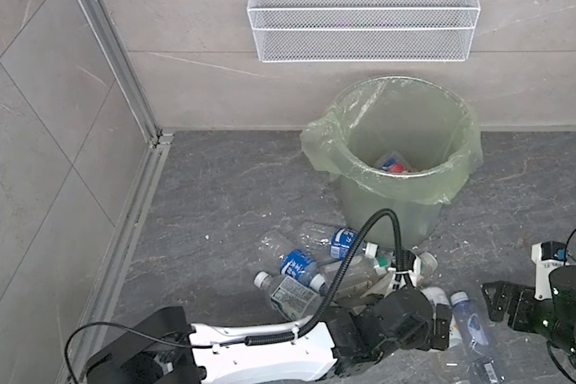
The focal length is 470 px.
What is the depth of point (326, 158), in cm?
87.7
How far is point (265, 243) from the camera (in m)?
0.958
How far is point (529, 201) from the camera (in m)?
1.094
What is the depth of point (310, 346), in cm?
54.6
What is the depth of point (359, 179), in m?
0.808
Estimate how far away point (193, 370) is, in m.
0.438
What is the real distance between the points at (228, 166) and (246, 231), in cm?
19.5
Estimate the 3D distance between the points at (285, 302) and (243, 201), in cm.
31.0
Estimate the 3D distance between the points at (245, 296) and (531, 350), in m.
0.556
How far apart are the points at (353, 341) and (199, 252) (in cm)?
53.0
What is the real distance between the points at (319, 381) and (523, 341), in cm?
47.7
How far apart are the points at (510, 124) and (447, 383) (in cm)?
70.9
